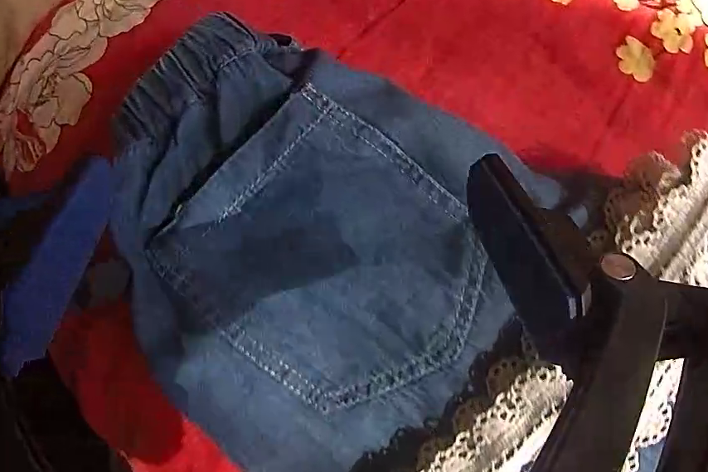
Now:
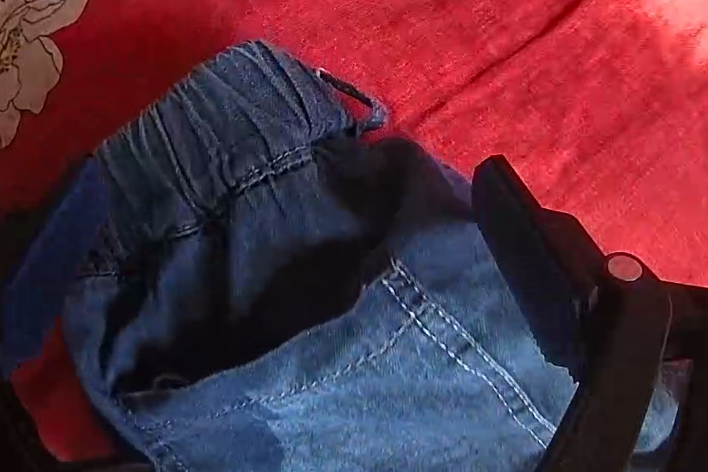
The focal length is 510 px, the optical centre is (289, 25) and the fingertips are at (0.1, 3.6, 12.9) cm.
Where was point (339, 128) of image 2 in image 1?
[273, 48]
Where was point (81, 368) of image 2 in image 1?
[124, 221]
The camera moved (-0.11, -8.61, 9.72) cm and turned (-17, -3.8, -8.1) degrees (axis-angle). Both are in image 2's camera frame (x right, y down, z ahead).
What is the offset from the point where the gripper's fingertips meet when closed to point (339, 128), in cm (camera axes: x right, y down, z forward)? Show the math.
In image 1: (273, 48)
Lens distortion: small
With the camera's turn undone = (273, 48) rotated by (17, 3.8, 8.1) degrees = (315, -106)
Disparity in y = -106 - 128 = -234 px
Pixels from centre = -106 - 25 = -131 px
Depth = (focal length × move down - pixels from centre × move ahead) / disparity = (510 × (-8.61) - (-131) × 9.72) / (-234) = (-4391.1 - (-1273.32)) / (-234) = -3117.78 / (-234) = 13.3 cm
Right of the camera = (x - centre x) × depth / focal length = (339 - 289) × 13.3 / 510 = 1.3 cm
Down from the camera = (y - centre y) × depth / focal length = (128 - 25) × 13.3 / 510 = 2.7 cm
Offset = (right, down, depth) - fingertips = (1.3, 2.7, 13.3) - (0.1, 3.6, 12.9) = (1.2, -0.9, 0.4) cm
Between the fingers? maybe
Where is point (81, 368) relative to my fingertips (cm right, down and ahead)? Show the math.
In image 1: (124, 221)
Lens distortion: too large to triangulate
Depth by eye ≈ 11.0 cm
Right of the camera ≈ -5.8 cm
Down from the camera ≈ 9.6 cm
Offset = (right, down, depth) - fingertips = (-5.8, 9.6, 11.0) - (0.1, 3.6, 12.9) = (-5.9, 6.0, -1.9) cm
Between the fingers? no
